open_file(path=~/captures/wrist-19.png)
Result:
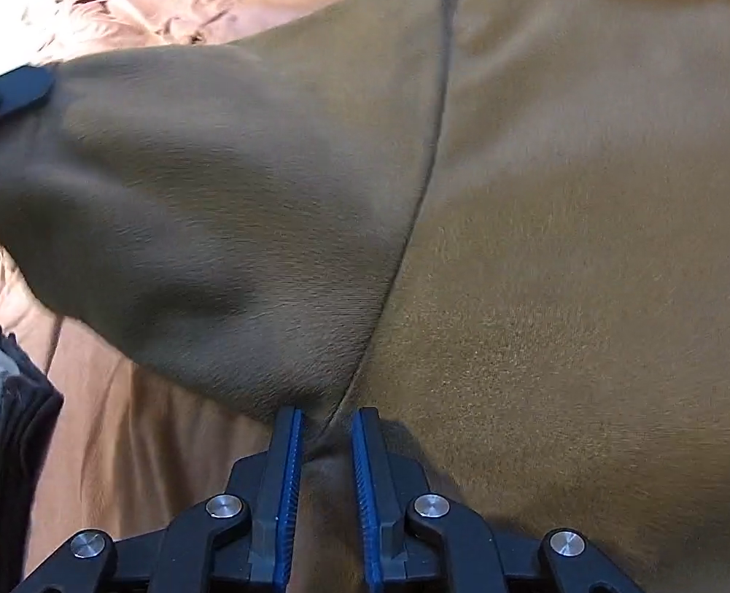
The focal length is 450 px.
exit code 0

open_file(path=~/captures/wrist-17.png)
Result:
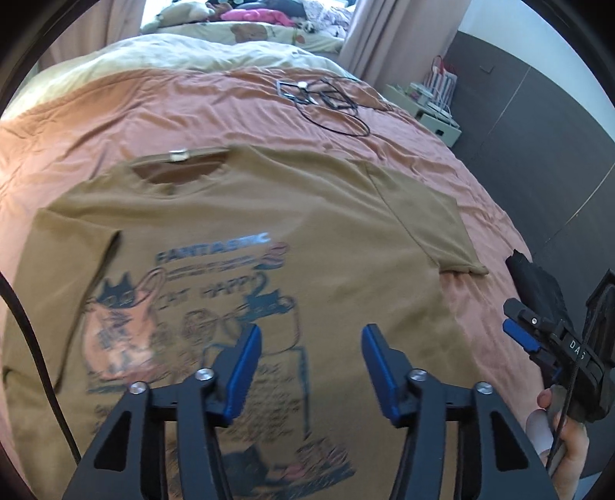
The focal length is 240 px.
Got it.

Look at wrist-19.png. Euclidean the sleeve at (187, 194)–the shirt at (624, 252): 12.7cm.
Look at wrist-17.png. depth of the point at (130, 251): 18.5cm.
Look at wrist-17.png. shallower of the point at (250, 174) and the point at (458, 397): The point at (458, 397).
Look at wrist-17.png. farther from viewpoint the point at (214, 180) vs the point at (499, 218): The point at (499, 218).
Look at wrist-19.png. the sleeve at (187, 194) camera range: 13.1cm.
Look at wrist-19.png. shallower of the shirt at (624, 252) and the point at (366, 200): The shirt at (624, 252).
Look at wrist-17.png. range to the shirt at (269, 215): 24.8cm.
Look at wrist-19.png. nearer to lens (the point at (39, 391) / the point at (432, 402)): The point at (432, 402).
